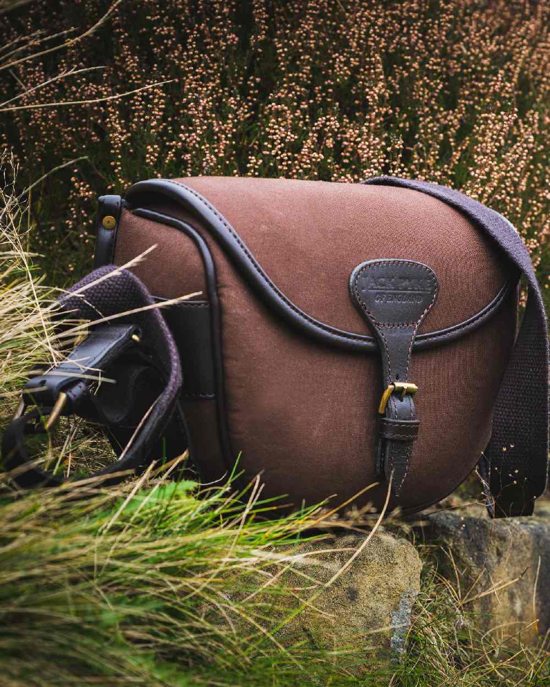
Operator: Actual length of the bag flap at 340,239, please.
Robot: 0.267m
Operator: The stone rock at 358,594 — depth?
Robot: 0.743m
